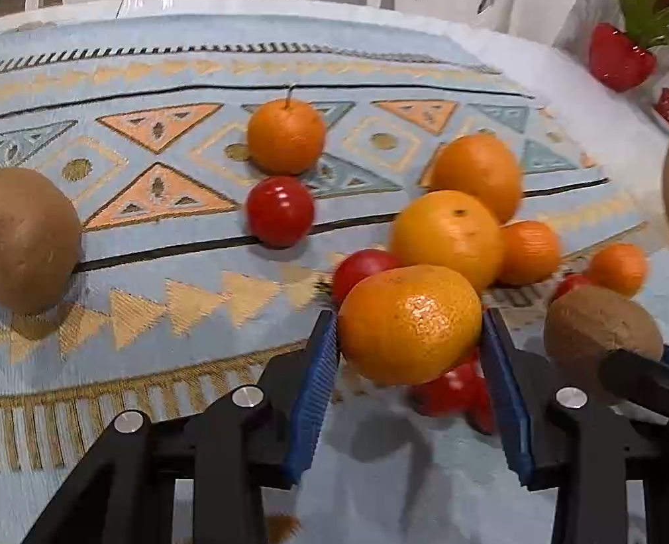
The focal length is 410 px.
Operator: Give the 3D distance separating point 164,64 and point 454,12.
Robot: Measured in 3D, the distance from point 164,64 to point 454,12 is 614 mm.
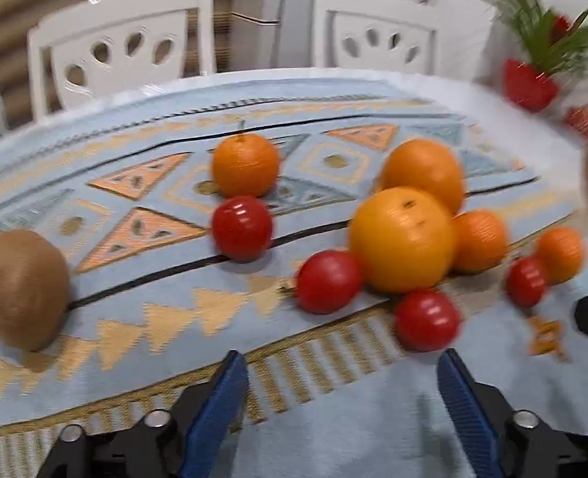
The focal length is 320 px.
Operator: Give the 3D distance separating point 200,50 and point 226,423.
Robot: Measured in 3D, the distance from point 200,50 to point 226,423 is 644 mm.
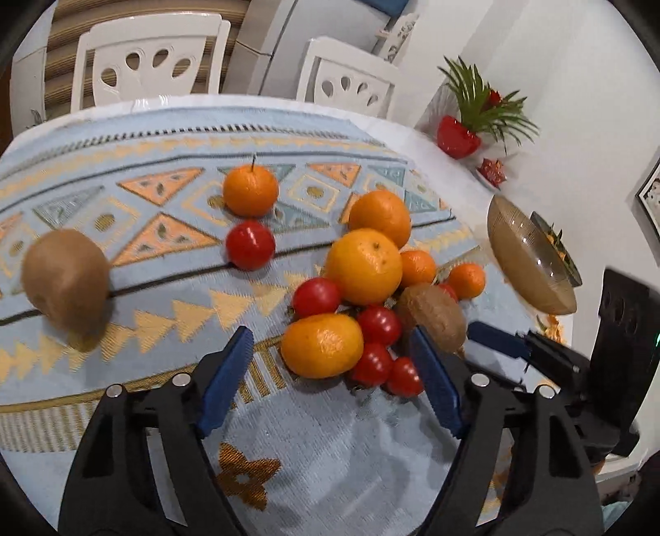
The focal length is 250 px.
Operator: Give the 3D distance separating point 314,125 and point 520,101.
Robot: Measured in 3D, the distance from point 314,125 to point 520,101 is 740 mm.
